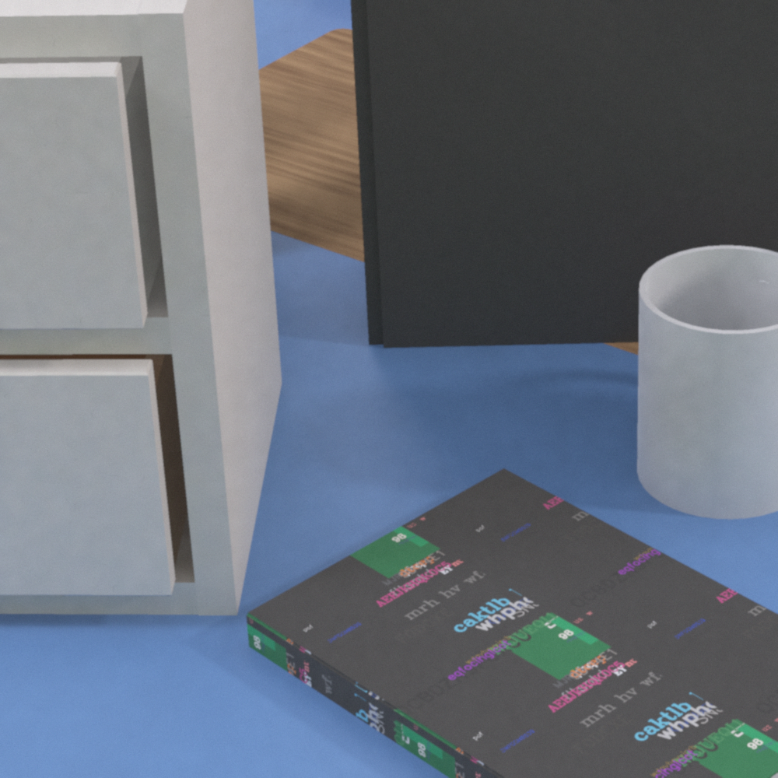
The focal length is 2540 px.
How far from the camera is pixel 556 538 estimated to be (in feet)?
3.668

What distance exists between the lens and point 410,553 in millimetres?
1113

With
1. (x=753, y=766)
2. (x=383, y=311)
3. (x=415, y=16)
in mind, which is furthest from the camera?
(x=383, y=311)

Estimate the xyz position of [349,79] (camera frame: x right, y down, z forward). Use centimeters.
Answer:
(-2.5, -19.3, 158.4)

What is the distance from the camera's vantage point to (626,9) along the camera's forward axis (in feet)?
3.937

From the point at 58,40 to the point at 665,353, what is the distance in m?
0.317

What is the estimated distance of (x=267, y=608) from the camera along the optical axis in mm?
1082

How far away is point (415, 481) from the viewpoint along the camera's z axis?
1194mm

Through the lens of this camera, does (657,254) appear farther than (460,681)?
Yes

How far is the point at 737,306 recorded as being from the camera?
1187mm

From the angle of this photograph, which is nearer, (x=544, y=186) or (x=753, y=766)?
(x=753, y=766)

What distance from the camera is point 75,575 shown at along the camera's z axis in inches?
42.88

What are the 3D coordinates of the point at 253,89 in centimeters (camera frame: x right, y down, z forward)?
(-6.2, -13.8, 116.7)

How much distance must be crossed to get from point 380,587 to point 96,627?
126 mm

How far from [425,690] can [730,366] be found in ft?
0.679

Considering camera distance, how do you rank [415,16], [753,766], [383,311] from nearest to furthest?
[753,766], [415,16], [383,311]

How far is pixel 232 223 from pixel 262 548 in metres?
0.154

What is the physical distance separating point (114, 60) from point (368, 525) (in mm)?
246

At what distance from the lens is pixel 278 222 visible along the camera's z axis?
4.673ft

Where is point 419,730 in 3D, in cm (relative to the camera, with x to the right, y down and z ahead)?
(1.2, 13.6, 101.3)

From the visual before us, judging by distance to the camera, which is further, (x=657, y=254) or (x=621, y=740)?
(x=657, y=254)

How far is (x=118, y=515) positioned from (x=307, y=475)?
15.1cm

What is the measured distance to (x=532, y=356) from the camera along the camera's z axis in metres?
1.287
